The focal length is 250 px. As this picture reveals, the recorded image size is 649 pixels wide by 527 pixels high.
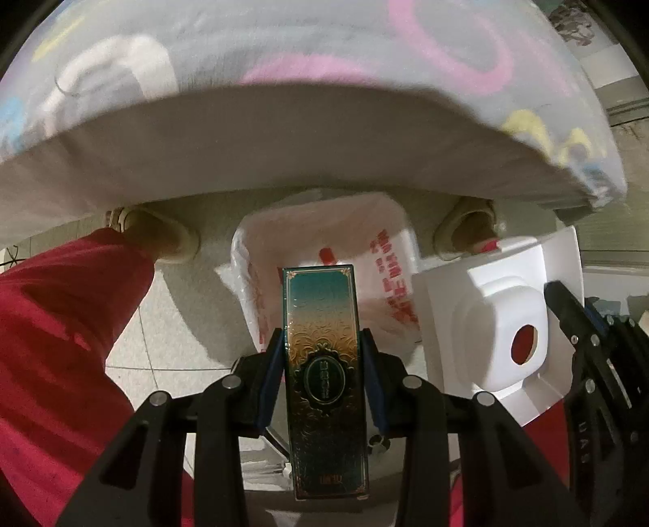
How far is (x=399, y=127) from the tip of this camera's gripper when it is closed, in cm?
14.2

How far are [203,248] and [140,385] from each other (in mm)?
396

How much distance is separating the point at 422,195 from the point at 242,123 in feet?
1.788

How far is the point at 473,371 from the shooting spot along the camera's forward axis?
0.097 meters

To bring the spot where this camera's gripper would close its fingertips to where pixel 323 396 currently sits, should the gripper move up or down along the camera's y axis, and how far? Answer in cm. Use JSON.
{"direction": "down", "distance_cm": 1.9}

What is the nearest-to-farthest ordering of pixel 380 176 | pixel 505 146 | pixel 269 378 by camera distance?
1. pixel 269 378
2. pixel 505 146
3. pixel 380 176

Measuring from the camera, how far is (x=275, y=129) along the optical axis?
142 mm

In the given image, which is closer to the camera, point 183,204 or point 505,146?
point 505,146

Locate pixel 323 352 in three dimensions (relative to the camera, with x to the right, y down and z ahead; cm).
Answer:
(0.1, 3.5, 10.6)

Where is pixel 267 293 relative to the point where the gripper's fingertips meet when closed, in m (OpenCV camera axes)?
(-0.089, -0.001, 0.269)

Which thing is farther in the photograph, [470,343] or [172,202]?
[172,202]

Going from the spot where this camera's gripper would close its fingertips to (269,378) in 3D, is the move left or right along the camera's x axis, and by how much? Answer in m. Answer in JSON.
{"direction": "left", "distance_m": 0.019}

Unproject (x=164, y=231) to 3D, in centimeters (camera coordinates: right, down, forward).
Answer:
(-29.8, -7.7, 39.8)

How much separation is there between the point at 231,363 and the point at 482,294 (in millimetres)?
523

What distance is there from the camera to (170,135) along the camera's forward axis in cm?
11.4

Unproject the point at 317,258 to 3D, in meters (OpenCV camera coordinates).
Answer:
(-0.009, -0.028, 0.489)

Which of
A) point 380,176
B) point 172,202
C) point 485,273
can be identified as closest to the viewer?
point 485,273

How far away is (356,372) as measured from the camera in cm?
10.2

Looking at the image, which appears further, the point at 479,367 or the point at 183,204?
the point at 183,204

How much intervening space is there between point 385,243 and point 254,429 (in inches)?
13.41

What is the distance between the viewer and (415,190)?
562mm

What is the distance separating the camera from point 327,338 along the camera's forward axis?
10.8 cm

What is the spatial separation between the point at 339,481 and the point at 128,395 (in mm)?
673

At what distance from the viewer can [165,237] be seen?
39.6cm

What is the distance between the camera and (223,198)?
47.6cm

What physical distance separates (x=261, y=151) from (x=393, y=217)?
0.678 feet

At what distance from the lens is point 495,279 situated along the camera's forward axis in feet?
0.352
